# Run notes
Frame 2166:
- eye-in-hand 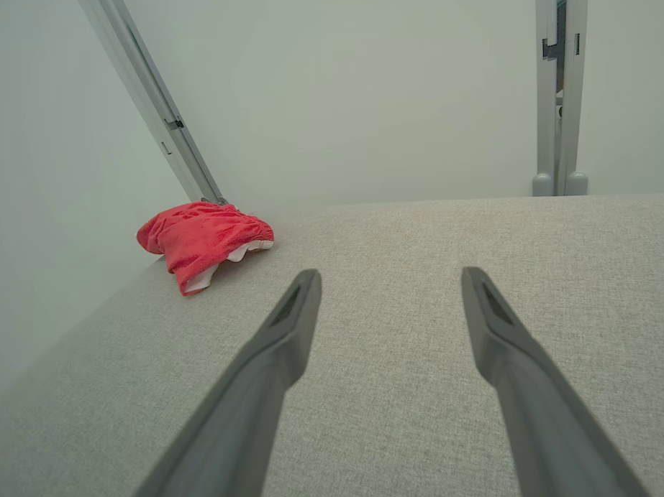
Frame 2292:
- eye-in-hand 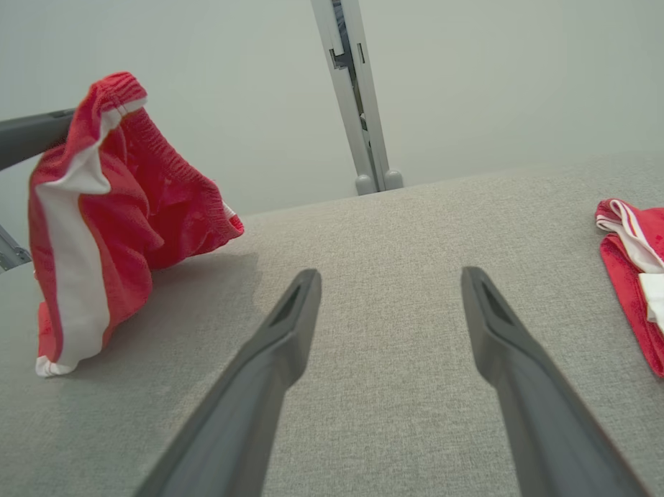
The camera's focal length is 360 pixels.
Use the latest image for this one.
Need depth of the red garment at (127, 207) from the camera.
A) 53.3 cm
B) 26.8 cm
B
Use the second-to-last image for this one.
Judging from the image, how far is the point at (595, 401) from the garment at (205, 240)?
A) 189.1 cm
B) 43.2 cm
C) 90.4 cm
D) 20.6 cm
B
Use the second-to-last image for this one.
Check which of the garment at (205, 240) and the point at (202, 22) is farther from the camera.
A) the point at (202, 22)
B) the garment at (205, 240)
A
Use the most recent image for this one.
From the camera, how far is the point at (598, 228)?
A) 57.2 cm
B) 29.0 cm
B
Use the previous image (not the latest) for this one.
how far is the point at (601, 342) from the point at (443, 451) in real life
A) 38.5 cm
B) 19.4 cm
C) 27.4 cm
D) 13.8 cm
D
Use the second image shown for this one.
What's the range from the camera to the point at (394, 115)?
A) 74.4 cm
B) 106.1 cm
A
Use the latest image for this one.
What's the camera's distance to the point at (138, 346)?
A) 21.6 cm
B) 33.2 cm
B
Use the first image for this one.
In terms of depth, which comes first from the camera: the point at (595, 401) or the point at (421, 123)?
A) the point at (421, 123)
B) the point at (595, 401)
B
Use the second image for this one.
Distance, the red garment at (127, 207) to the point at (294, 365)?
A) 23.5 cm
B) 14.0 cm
A
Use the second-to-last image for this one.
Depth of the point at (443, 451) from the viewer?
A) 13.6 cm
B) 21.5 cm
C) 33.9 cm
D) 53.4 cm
B
